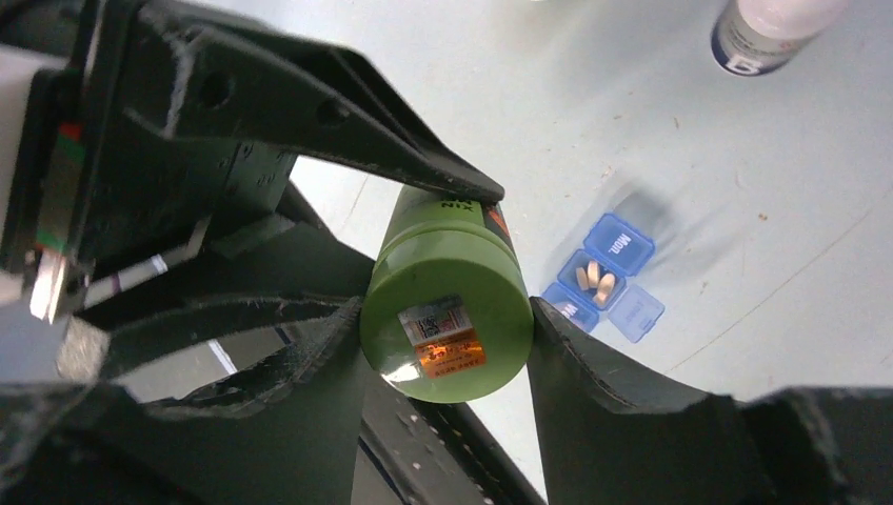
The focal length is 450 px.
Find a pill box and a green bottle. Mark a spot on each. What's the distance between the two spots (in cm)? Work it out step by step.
Pill box: at (618, 247), depth: about 29.0 cm
Green bottle: at (444, 318), depth: about 12.4 cm
Gap across the image: about 11.2 cm
Depth gap = 29.0 - 12.4 = 16.6 cm
Straight-line distance = sqrt(gap across the image^2 + depth gap^2) = sqrt(11.2^2 + 16.6^2) = 20.0 cm
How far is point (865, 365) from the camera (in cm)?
27.2
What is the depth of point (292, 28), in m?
0.384
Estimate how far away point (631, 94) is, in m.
0.306
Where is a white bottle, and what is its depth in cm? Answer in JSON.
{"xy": [763, 31], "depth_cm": 23.0}
